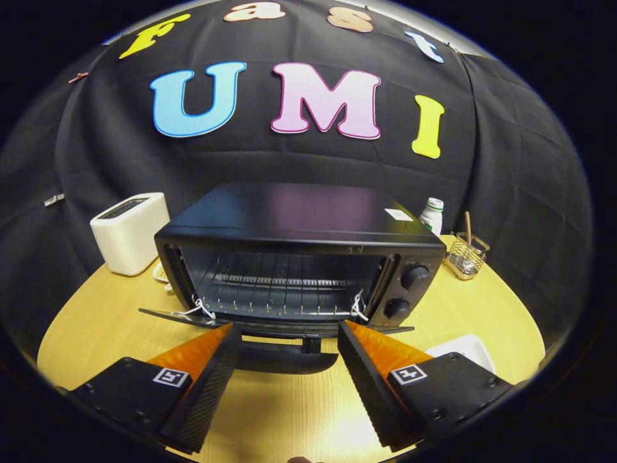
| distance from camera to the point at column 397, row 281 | 23 cm |
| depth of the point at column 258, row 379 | 20 cm |
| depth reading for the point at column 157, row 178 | 52 cm |
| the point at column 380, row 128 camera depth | 62 cm |
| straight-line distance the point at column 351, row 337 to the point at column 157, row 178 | 70 cm |
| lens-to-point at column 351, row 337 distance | 12 cm |
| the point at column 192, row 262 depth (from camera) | 24 cm |
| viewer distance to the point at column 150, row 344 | 21 cm |
